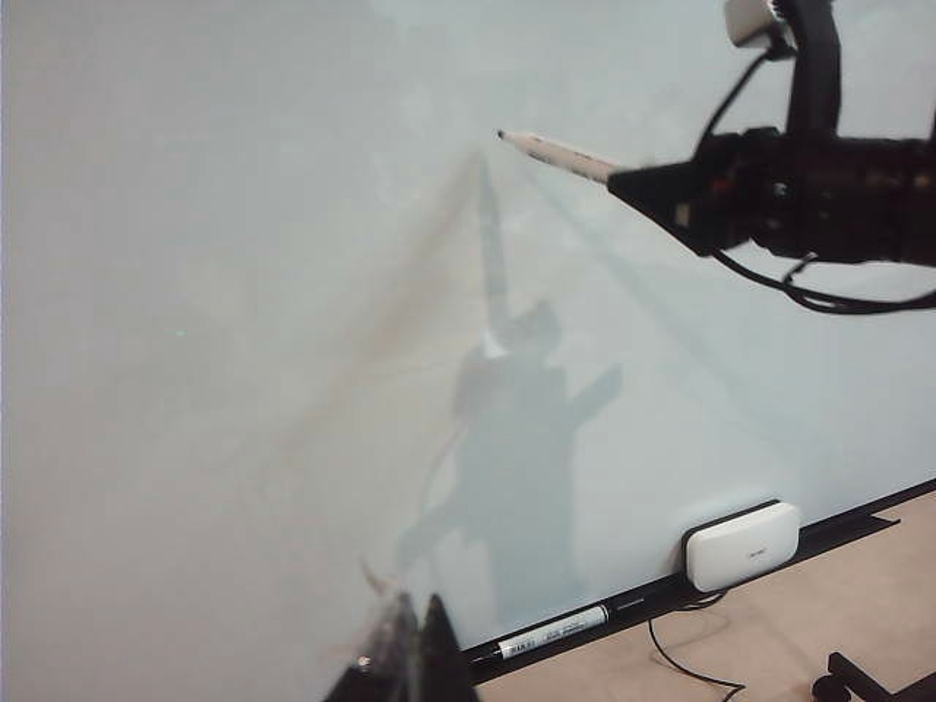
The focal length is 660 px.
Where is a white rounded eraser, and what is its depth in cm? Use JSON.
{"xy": [745, 546], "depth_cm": 64.5}
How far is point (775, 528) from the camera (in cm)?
65.9
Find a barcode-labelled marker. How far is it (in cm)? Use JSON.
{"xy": [555, 633], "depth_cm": 60.4}
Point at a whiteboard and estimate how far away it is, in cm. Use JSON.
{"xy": [221, 293], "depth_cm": 43.4}
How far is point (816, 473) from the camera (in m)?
0.697
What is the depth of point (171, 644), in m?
0.488
